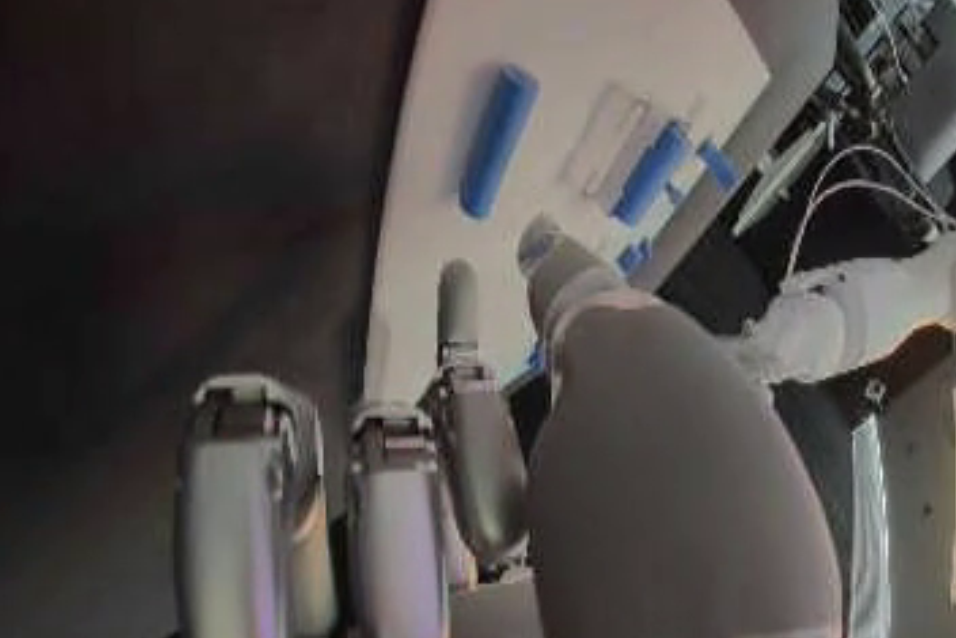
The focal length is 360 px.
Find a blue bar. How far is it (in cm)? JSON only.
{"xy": [514, 93], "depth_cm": 10.7}
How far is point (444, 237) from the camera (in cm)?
16.1
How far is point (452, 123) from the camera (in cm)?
11.6
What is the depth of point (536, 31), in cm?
10.8
